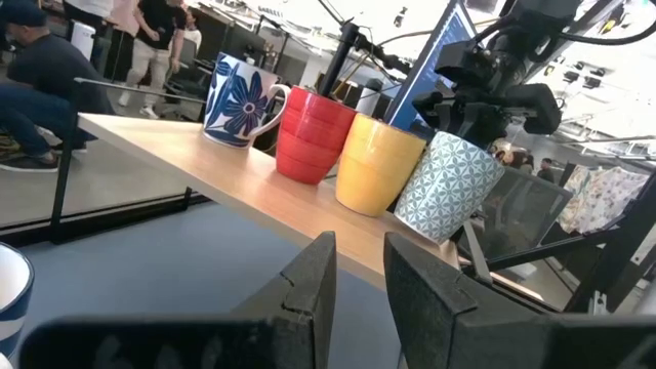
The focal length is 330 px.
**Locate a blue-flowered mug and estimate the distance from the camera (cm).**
(238, 99), 42 centimetres

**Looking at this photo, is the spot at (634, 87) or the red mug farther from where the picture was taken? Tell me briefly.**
The spot at (634, 87) is deeper.

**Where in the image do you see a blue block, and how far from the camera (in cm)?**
This image doesn't seem to have a blue block in it.

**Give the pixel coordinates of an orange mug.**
(379, 162)

